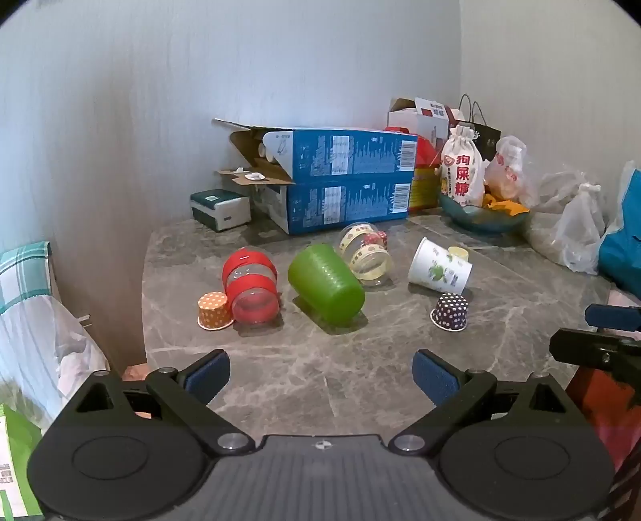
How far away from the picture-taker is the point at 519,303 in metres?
0.373

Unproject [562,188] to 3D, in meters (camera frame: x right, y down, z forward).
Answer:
(0.602, -0.240, 0.532)

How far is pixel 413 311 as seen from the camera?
36.0 centimetres

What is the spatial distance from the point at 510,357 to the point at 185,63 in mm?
795

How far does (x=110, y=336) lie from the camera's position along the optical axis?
673 mm

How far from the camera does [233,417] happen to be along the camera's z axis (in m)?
0.228

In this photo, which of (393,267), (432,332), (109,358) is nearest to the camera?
(432,332)

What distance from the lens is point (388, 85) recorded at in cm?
74.8

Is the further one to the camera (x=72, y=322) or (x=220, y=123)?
(x=220, y=123)

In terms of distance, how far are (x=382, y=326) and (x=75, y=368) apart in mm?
601

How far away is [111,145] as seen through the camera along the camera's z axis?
0.484m

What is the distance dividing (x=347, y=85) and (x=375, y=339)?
71.8cm

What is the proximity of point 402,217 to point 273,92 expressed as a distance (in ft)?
1.443

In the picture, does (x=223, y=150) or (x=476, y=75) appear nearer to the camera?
(x=223, y=150)

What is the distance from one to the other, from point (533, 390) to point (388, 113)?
93.0 centimetres

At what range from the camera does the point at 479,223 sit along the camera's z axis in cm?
56.4

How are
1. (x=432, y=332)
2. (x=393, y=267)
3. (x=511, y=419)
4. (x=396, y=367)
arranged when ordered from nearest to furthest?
(x=511, y=419) < (x=396, y=367) < (x=432, y=332) < (x=393, y=267)

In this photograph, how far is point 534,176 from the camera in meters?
0.514

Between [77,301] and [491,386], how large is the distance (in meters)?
0.844

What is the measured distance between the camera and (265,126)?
2.139ft

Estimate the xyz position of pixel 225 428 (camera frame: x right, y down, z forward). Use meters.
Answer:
(-0.022, 0.033, 0.062)

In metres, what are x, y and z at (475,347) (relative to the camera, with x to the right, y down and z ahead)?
(0.176, 0.070, 0.303)

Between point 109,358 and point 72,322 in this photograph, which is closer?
point 72,322
